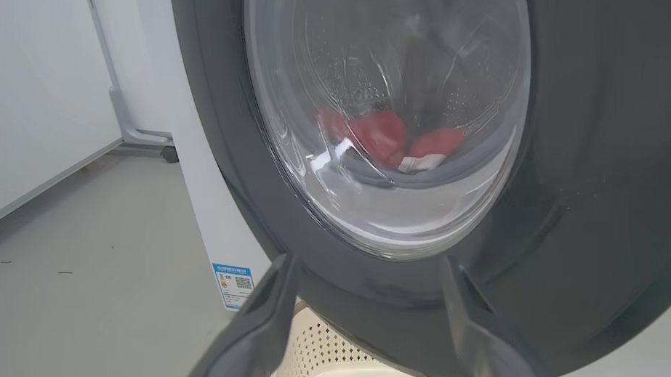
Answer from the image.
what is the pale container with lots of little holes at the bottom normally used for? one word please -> storage
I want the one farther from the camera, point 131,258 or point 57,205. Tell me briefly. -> Point 57,205 lies farther out.
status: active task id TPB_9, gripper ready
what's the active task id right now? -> the active task id is TPB_9.
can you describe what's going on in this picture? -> a gripper is held close to a front-loading machine with a round glass door and a thick dark rim, and something red and white is visible through the glass. below it there's a pale basket with small holes, and a plain grey floor stretches off to the left.
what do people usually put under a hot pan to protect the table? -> a trivet or heat mat
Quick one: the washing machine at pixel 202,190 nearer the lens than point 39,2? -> yes
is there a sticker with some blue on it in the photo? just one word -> yes
